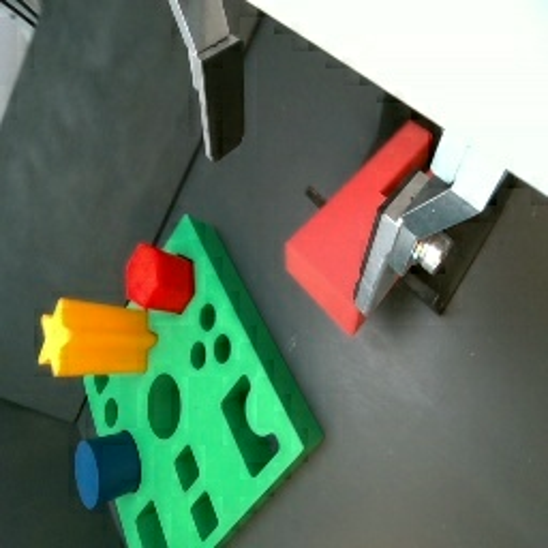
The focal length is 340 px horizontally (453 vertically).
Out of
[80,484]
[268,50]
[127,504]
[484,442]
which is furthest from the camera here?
[268,50]

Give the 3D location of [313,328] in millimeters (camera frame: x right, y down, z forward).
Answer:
(47, 40, 343)

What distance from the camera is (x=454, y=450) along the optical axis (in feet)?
0.882

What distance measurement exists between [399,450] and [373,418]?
2.8 cm

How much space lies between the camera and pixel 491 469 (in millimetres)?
255

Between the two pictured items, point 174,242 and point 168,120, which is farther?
point 168,120

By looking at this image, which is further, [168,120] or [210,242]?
[168,120]

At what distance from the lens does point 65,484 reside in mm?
451

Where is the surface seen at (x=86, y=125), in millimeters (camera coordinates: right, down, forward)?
(-227, -142, 417)

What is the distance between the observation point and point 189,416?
0.346 metres

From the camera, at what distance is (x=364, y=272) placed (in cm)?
13.3

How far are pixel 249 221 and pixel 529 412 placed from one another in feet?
0.958

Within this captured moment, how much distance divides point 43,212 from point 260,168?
0.945ft

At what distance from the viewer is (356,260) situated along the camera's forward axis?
0.738ft

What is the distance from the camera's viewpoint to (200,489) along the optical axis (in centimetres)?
33.0

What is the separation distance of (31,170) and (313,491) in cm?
44.0

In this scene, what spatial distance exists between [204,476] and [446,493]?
216 millimetres

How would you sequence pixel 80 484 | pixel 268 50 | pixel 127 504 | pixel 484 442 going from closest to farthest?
pixel 484 442, pixel 80 484, pixel 127 504, pixel 268 50

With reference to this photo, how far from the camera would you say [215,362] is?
0.338 metres

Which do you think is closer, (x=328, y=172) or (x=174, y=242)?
(x=328, y=172)

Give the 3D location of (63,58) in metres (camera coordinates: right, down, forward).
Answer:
(-0.243, -0.194, 0.394)

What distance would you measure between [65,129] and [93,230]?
3.90 inches

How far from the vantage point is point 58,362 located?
0.995 ft
